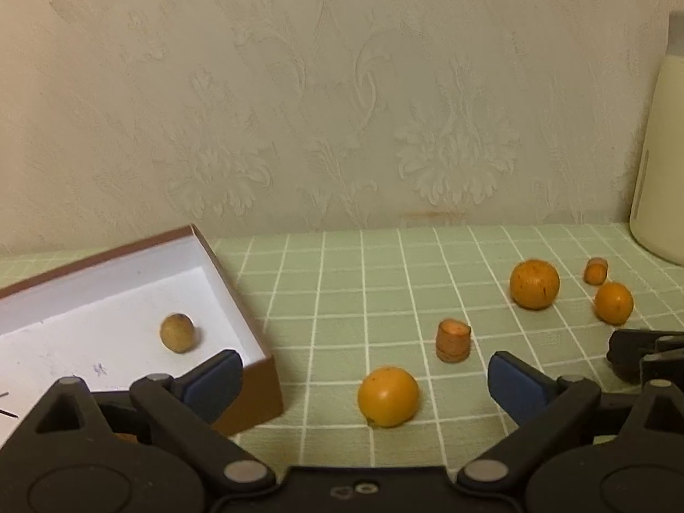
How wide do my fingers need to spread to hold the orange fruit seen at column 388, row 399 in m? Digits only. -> 0.034
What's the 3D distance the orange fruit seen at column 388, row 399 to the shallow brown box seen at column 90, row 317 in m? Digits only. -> 0.279
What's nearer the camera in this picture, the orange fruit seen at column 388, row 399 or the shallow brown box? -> orange fruit
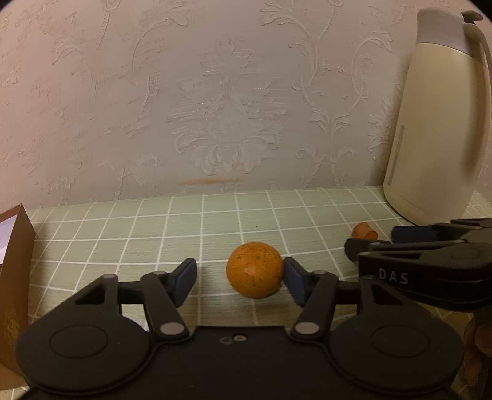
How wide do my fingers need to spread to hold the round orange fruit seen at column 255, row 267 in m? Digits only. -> 0.035
